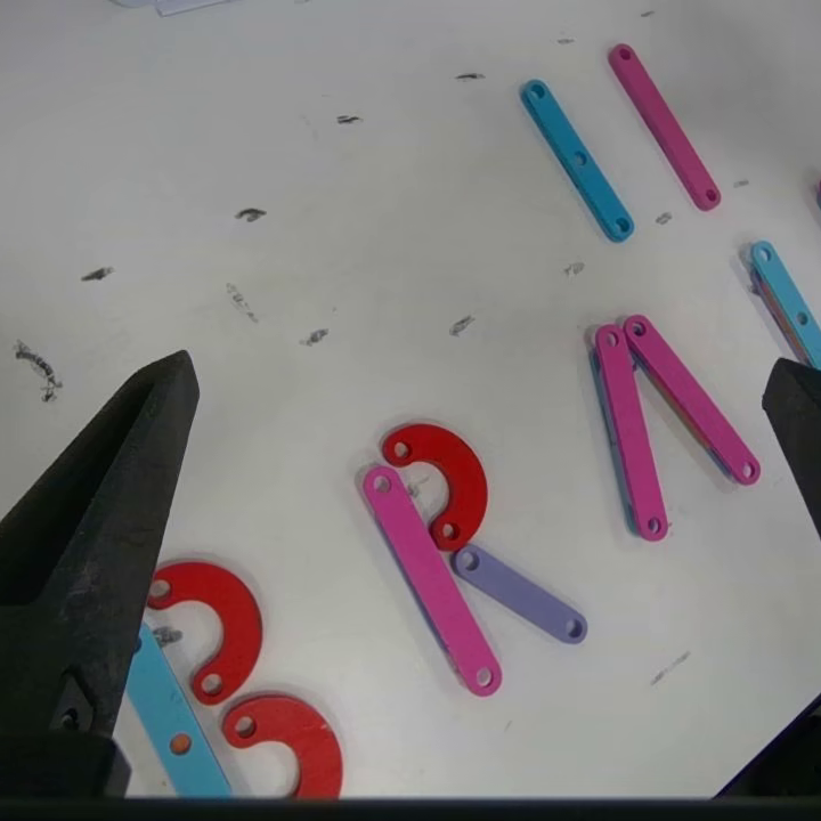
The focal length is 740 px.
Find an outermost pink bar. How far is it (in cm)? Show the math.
Pixel: (666, 368)
Edges: (627, 320), (755, 483)
Size in the image = sqrt((755 - 627)**2 + (483 - 320)**2) = 207 px
True size ~ 13.1 cm
Depth = focal length * true size / size in the image = 740 * 13.1 / 207 = 46.8 cm
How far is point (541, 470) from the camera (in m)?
0.425
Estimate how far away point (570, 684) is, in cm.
40.5
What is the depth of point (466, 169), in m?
0.452
